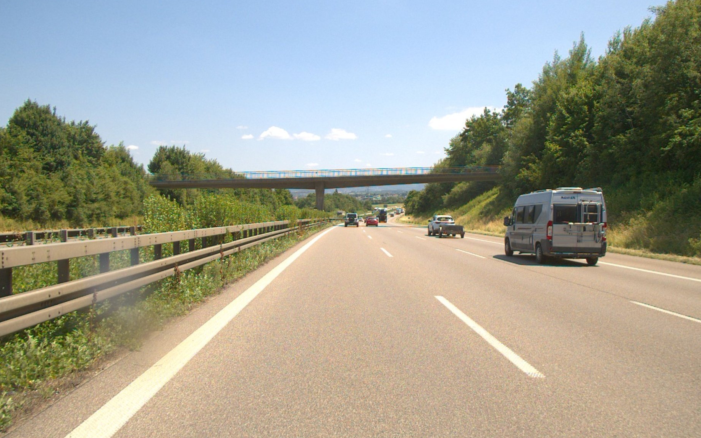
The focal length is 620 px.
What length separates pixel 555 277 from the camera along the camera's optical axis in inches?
610

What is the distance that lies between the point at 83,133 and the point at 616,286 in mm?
62756

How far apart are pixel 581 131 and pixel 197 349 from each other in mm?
53344

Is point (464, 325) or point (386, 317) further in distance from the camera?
point (386, 317)

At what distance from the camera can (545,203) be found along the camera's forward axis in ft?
69.9

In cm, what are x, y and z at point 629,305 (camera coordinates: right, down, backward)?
(489, 145, -1081)

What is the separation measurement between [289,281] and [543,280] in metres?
6.09

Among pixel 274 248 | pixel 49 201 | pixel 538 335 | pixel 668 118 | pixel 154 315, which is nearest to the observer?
pixel 538 335

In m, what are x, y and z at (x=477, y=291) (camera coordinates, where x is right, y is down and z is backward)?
(2.57, 1.39, -12.49)

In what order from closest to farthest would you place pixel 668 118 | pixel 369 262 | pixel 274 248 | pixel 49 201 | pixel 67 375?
pixel 67 375 < pixel 369 262 < pixel 274 248 < pixel 668 118 < pixel 49 201

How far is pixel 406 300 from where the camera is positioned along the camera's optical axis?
432 inches

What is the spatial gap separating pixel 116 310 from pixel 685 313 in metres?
8.71

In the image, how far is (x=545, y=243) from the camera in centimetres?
2095

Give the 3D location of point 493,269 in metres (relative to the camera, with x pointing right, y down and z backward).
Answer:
(4.08, 1.39, -17.60)

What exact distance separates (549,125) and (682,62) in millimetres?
29093

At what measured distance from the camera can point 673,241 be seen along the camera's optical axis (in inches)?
1133

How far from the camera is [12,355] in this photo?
18.0 feet

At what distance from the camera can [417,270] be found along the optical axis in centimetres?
1684

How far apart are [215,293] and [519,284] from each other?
6783mm

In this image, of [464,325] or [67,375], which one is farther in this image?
[464,325]

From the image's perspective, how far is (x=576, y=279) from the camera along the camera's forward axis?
50.0 ft

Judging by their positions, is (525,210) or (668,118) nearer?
(525,210)

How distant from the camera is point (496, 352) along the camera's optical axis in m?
6.98
